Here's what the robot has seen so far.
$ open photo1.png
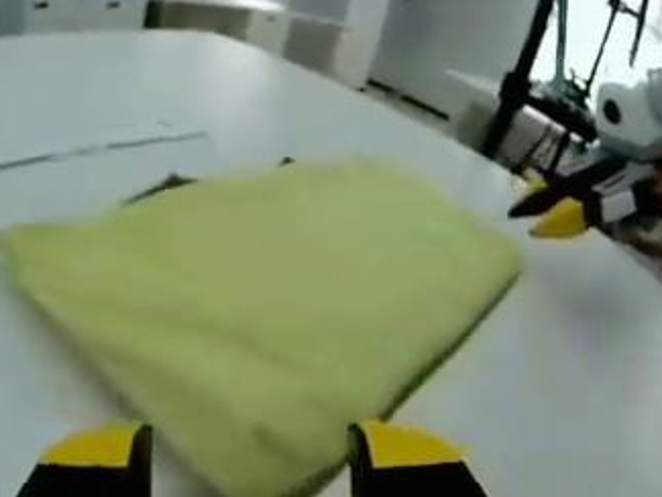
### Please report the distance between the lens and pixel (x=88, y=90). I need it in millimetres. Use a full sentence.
The photo places pixel (x=88, y=90) at a depth of 438 millimeters.

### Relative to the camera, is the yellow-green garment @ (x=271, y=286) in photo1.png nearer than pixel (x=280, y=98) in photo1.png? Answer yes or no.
yes

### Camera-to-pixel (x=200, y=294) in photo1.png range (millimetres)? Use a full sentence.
By my estimate, pixel (x=200, y=294) in photo1.png is 212 millimeters from the camera.

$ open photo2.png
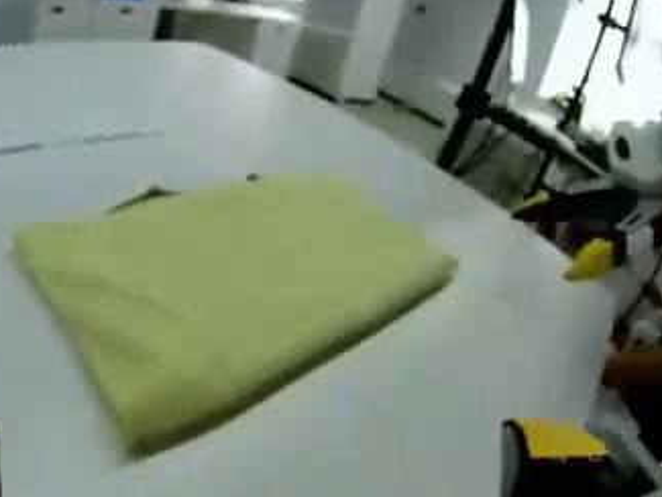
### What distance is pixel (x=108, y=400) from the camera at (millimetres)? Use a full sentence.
The photo places pixel (x=108, y=400) at a depth of 204 millimeters.

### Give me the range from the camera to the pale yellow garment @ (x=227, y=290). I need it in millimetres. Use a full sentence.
From the viewpoint of this photo, the pale yellow garment @ (x=227, y=290) is 297 millimeters away.

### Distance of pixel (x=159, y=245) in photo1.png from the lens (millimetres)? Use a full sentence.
Pixel (x=159, y=245) in photo1.png sits 233 millimeters from the camera.

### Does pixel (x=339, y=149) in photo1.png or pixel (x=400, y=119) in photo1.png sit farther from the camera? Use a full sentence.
Of pixel (x=339, y=149) in photo1.png and pixel (x=400, y=119) in photo1.png, the one with the larger depth is pixel (x=400, y=119) in photo1.png.

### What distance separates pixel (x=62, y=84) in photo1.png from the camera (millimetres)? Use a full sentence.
The camera sees pixel (x=62, y=84) in photo1.png at a depth of 436 millimeters.

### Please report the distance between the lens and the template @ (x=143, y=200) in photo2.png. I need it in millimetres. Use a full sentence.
Measured from the camera, the template @ (x=143, y=200) in photo2.png is 365 millimeters away.

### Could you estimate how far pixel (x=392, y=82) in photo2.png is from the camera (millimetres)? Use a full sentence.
The camera sees pixel (x=392, y=82) in photo2.png at a depth of 4866 millimeters.

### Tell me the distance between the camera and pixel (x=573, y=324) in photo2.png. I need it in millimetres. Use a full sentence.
The distance between the camera and pixel (x=573, y=324) in photo2.png comes out to 458 millimeters.

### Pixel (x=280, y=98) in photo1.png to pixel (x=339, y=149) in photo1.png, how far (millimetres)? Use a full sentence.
From pixel (x=280, y=98) in photo1.png to pixel (x=339, y=149) in photo1.png it is 172 millimeters.

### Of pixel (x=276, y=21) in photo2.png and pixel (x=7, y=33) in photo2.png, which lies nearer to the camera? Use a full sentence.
Of pixel (x=276, y=21) in photo2.png and pixel (x=7, y=33) in photo2.png, the shallower in depth is pixel (x=7, y=33) in photo2.png.

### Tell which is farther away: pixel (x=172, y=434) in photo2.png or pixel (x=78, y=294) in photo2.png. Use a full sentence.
Of pixel (x=172, y=434) in photo2.png and pixel (x=78, y=294) in photo2.png, the more remote from the camera is pixel (x=78, y=294) in photo2.png.

